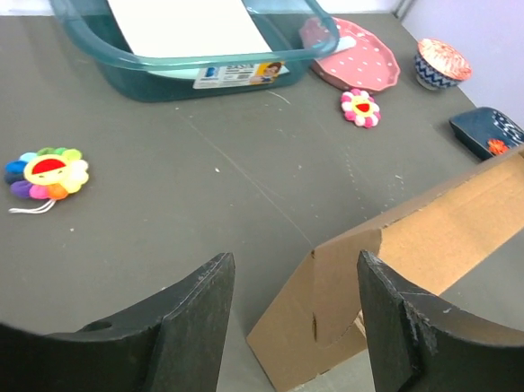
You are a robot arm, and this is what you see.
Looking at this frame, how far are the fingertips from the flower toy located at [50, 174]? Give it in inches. The fingertips are 12.2 in from the flower toy located at [50, 174].
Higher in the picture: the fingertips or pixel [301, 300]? The fingertips are higher in the picture.
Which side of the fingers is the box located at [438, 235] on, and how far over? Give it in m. I'd say 0.097 m right.
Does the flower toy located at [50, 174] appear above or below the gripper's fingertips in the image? In the image, the flower toy located at [50, 174] is above the gripper's fingertips.
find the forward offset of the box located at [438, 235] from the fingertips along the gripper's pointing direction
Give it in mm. 62 mm in the pointing direction.
